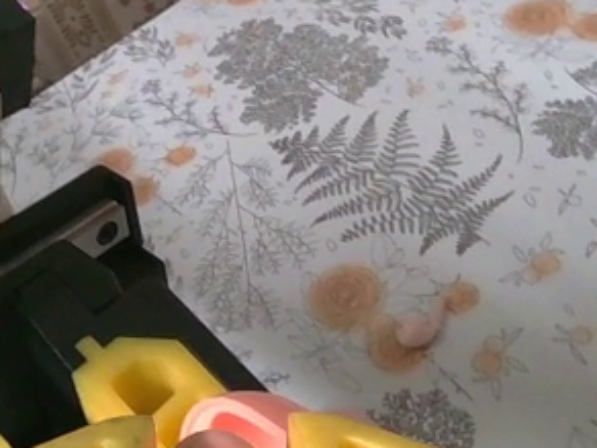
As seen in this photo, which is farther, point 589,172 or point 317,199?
point 317,199

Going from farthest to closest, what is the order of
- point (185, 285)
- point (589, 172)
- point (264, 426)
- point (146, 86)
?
point (146, 86) → point (185, 285) → point (589, 172) → point (264, 426)

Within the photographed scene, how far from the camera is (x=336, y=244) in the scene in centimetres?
45.1

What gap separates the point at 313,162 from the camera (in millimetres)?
498

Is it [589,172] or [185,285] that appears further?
[185,285]

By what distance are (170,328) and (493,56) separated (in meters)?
0.409

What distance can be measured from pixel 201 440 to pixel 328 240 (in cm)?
36.5

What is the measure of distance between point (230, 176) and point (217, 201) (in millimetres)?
21

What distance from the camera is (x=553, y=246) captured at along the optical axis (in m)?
0.411

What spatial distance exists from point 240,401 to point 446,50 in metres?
0.447

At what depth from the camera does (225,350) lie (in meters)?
0.153

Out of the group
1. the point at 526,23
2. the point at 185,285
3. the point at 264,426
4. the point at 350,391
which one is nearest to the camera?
the point at 264,426

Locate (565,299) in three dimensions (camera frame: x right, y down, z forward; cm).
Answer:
(12.3, 3.4, 39.0)

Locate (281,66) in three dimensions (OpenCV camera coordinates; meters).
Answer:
(-0.013, -0.114, 0.574)

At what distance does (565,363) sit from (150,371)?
0.267 m

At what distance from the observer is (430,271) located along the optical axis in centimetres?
42.1

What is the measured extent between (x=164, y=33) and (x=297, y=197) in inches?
9.83

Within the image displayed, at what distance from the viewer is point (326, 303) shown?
16.79 inches

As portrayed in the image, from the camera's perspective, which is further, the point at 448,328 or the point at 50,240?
the point at 448,328

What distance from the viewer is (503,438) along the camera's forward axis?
13.99 inches

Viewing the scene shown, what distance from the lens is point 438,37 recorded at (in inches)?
21.36

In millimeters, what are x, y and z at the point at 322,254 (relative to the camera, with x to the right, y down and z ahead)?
(12, 16, 448)

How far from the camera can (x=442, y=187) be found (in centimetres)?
45.6
